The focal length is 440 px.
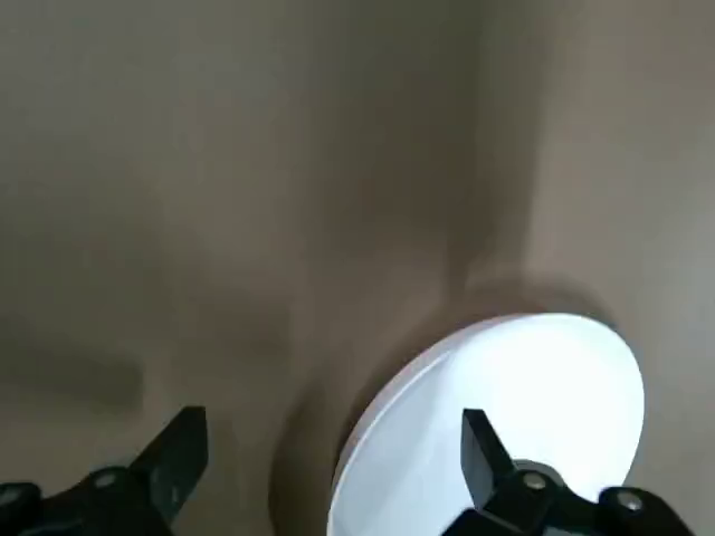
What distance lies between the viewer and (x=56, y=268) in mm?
137

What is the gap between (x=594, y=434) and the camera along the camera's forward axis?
249 millimetres

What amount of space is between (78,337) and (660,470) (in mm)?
381

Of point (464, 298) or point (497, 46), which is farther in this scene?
point (464, 298)

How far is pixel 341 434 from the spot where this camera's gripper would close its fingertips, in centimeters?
4.8

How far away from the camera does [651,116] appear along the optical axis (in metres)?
0.214

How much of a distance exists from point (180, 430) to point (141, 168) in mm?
82

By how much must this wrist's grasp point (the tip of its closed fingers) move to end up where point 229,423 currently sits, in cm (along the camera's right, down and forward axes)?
(-4.5, 1.0, 2.0)

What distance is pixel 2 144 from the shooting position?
4.87 inches

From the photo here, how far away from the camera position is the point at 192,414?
0.131 metres

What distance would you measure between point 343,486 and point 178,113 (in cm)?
16.2

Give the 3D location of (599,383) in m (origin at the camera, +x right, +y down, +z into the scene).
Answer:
(0.131, 0.060, 0.235)

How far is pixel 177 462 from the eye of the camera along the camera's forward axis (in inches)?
4.65

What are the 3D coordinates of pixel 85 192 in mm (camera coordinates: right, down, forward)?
(-86, -26, 134)

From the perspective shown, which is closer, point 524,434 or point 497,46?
point 497,46

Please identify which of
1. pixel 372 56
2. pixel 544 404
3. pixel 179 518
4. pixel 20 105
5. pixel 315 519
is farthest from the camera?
pixel 544 404

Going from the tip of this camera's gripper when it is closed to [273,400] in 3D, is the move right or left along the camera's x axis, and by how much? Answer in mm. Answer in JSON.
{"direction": "left", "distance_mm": 28}

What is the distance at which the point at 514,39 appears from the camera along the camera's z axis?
0.174 meters

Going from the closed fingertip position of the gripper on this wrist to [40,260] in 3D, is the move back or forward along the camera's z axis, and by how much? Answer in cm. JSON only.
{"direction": "back", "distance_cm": 2.1}

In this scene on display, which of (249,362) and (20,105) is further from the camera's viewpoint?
(249,362)

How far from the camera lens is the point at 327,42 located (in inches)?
5.83

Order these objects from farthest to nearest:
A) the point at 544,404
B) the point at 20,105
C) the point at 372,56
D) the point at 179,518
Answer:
the point at 544,404, the point at 179,518, the point at 372,56, the point at 20,105

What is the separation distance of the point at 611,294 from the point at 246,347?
7.84 inches

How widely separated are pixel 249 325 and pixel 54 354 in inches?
2.55

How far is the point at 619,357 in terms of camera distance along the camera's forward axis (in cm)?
22.8

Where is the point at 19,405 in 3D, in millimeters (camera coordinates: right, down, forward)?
(-114, 44, 145)

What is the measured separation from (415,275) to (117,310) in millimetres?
115
